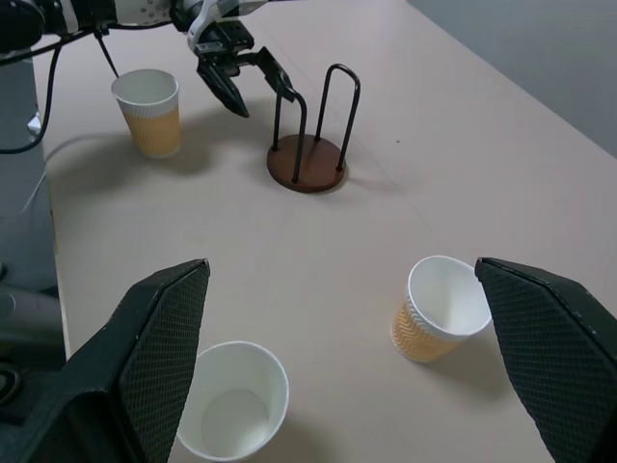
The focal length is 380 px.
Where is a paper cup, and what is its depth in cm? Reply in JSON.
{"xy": [444, 311], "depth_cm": 33.4}
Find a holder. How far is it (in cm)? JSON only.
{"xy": [313, 173], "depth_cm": 48.0}
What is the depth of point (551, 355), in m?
0.07
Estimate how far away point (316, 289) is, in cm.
38.5
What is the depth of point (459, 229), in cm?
46.5
